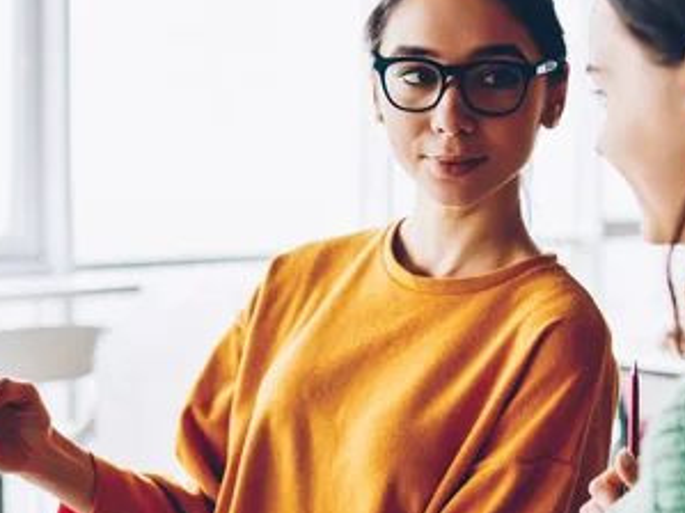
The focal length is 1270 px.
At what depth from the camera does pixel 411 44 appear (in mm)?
1144

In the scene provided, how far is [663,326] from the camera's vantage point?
6569 mm

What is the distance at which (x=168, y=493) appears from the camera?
1245 mm

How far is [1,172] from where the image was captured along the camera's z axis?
393cm

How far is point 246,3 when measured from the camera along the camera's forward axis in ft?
15.3

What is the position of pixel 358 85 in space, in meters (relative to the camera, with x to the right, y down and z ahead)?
(0.07, -0.70, 5.27)

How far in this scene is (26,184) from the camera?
397 centimetres

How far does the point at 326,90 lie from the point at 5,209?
1.59 metres

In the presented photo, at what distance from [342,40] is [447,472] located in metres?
4.29

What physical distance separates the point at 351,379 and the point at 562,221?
17.7 feet

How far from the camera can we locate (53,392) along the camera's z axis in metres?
3.95

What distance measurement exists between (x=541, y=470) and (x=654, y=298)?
6037 millimetres

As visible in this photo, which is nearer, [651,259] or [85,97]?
[85,97]

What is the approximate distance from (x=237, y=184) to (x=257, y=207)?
147 millimetres

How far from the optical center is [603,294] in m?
6.43

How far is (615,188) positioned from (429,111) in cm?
565

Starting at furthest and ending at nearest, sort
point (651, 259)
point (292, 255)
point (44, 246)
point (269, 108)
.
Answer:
point (651, 259), point (269, 108), point (44, 246), point (292, 255)

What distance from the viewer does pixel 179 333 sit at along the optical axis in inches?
172

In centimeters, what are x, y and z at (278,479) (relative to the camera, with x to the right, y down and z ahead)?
(-6, 20, 112)

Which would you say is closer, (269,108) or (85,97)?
(85,97)

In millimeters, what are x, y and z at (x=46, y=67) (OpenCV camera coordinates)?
(-893, -570, 3945)

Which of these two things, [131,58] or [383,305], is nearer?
[383,305]

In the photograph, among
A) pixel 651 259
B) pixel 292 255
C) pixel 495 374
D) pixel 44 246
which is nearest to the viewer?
pixel 495 374
